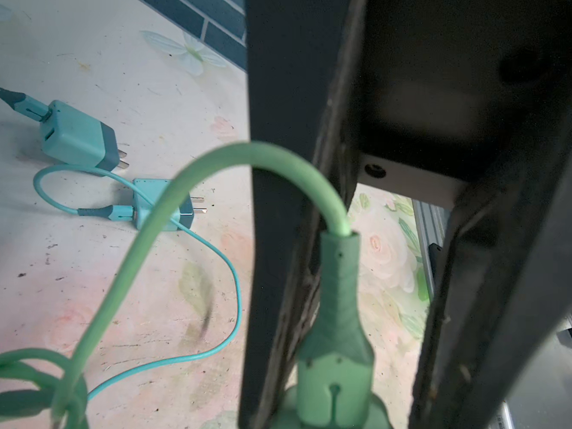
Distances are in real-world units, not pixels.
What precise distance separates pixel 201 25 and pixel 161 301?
0.47 metres

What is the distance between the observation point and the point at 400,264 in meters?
0.44

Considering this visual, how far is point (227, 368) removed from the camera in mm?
242

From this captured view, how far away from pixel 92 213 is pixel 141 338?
10.6 centimetres

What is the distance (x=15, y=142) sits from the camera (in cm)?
28.0

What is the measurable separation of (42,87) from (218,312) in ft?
0.86

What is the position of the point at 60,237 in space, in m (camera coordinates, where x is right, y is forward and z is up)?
(-0.173, 0.250, -0.019)

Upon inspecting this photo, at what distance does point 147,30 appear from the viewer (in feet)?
1.50

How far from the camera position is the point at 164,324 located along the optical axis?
242 millimetres

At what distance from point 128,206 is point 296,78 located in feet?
0.83

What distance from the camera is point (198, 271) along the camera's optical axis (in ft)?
0.92

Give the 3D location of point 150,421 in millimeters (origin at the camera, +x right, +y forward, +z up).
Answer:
(-94, 201, -137)

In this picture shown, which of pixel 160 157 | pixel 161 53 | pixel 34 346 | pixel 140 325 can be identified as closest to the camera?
pixel 34 346

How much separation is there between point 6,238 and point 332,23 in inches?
11.00

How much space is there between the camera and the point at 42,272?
0.755ft

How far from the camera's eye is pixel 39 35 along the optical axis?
36.1cm

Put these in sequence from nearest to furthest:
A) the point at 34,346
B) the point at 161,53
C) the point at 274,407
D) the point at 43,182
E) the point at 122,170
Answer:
the point at 274,407 < the point at 34,346 < the point at 43,182 < the point at 122,170 < the point at 161,53

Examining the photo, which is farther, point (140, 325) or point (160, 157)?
point (160, 157)

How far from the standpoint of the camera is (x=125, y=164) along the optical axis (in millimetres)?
308

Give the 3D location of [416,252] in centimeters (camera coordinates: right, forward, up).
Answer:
(22.9, 47.4, -6.5)

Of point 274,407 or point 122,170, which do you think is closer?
point 274,407

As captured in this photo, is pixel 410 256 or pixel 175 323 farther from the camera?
pixel 410 256
